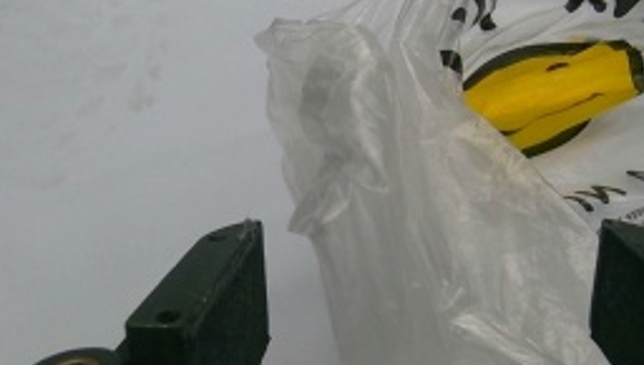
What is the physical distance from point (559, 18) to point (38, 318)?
222mm

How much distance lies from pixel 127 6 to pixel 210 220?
164mm

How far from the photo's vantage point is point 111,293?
0.636 ft

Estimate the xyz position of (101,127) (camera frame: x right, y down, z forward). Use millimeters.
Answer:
(-96, -24, 252)

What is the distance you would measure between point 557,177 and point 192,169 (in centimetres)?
15.3

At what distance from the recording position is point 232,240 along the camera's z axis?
9.3 centimetres

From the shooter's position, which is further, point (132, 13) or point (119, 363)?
point (132, 13)

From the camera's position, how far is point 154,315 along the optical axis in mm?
70

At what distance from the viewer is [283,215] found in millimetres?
216

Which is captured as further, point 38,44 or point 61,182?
point 38,44

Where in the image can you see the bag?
(433, 252)

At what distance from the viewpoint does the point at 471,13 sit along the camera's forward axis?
196mm

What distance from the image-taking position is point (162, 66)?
0.28 m

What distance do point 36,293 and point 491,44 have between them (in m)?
0.19

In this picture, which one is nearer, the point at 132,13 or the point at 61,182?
the point at 61,182

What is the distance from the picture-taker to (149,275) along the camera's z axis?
19.8cm

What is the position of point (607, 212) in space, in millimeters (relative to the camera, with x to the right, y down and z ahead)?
(114, 12, 206)

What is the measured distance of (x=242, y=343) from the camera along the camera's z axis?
0.283 feet
